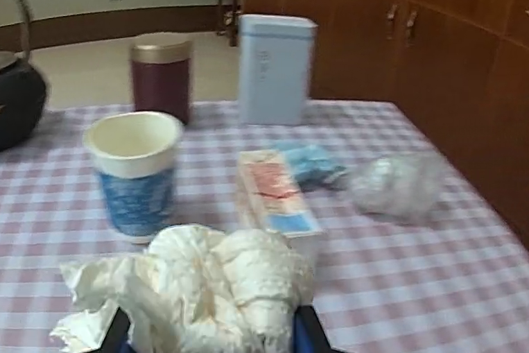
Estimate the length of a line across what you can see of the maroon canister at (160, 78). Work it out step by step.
Physical span ≈ 6.8 cm
Opposite edges: (130, 78), (191, 79)
Span in pixels = √((191 - 130)² + (79 - 78)²) = 61 px
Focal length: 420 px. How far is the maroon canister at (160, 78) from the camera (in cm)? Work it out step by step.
Depth = focal length × physical span / span in pixels = 420 × 6.8 / 61 = 46.8 cm
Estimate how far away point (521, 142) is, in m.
0.883
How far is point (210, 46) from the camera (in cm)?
236.5
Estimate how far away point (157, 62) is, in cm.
43.0
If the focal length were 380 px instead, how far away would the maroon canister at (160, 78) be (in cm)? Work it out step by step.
Depth = focal length × physical span / span in pixels = 380 × 6.8 / 61 = 42.4 cm
